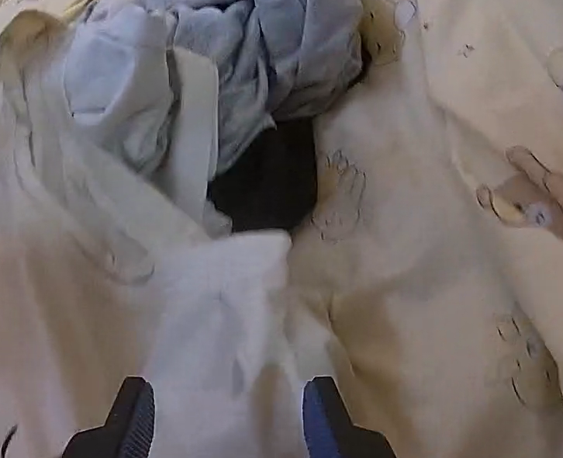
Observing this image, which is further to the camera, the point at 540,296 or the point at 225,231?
the point at 225,231

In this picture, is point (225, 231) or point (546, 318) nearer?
point (546, 318)

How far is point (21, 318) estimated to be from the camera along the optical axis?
173mm

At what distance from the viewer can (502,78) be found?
19.4cm

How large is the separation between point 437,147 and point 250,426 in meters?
0.155

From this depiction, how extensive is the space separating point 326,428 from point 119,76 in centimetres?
17.8

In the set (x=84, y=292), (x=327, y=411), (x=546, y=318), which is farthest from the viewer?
(x=84, y=292)

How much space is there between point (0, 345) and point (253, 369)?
0.359ft

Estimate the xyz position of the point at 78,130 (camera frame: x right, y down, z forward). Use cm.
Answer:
(-9.5, -4.9, 20.8)

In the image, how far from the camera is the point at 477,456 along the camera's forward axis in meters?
0.155

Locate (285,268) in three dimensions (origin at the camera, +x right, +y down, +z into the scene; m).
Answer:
(0.002, 0.015, 0.177)

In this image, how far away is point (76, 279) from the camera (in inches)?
7.53

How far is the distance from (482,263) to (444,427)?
70mm

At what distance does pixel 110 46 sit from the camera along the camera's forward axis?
0.206 metres

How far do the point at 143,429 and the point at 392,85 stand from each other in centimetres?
22.3

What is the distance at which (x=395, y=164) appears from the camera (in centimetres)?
23.0

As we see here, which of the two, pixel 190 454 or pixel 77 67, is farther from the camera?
pixel 77 67

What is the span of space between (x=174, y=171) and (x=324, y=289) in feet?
0.289

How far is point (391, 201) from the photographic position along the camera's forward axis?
0.731 ft

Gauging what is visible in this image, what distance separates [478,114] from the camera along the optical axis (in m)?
0.198

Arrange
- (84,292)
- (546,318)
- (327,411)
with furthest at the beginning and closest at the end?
(84,292) → (546,318) → (327,411)

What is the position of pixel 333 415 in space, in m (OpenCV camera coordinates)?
(0.012, 0.040, 0.096)

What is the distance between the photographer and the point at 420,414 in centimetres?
17.2
